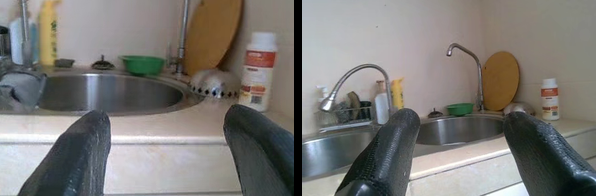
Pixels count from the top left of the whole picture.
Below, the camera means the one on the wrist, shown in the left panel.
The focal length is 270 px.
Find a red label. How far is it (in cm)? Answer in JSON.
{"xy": [261, 58], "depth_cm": 44.8}
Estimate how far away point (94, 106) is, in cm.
78.3
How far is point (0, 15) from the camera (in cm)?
81.2
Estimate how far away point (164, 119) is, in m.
0.398
